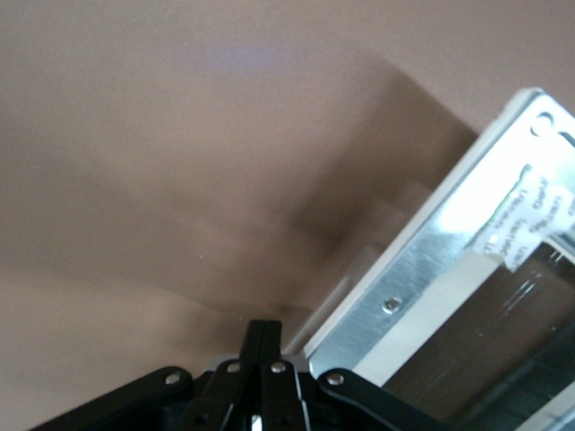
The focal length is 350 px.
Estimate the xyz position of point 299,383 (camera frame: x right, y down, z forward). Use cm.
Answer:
(0.2, 5.0, 10.3)

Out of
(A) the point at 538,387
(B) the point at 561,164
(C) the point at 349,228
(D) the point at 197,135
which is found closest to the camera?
(B) the point at 561,164

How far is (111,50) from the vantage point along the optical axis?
5.41 inches

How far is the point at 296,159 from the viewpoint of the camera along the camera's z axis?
0.16 metres

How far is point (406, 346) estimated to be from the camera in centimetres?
14.4

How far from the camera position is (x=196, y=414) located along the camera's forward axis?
7.9 cm

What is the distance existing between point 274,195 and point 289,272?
4.3cm

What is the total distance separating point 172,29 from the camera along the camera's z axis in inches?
5.38

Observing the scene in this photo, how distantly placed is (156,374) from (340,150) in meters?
0.12

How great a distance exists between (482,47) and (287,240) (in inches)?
4.86

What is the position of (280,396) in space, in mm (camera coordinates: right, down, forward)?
(-3, 46, 88)

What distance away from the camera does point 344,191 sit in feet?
0.55

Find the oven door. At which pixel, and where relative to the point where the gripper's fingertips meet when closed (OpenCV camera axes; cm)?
(449, 269), offset (7.0, -3.3, -2.3)

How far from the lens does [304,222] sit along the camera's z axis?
6.74 inches

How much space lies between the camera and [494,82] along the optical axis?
15.5cm

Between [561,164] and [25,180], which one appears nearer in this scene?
[561,164]

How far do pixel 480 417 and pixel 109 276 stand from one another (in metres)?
0.23
